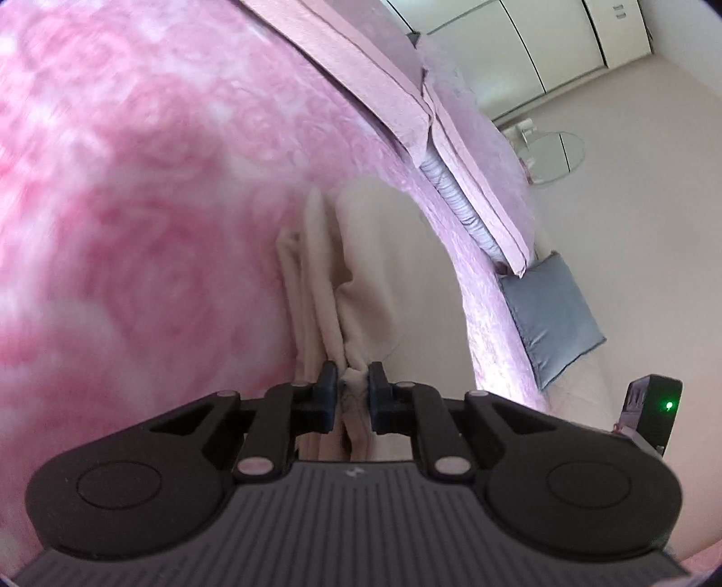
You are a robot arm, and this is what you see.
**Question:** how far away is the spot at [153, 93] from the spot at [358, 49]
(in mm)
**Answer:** 403 millimeters.

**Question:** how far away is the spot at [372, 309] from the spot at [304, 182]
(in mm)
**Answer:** 183 millimeters.

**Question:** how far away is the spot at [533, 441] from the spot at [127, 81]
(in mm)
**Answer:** 288 millimeters.

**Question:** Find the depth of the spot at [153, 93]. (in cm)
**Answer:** 18.0 centimeters.

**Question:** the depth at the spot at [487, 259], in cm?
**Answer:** 107.8 centimeters.

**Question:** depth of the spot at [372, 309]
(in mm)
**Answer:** 184 millimeters.

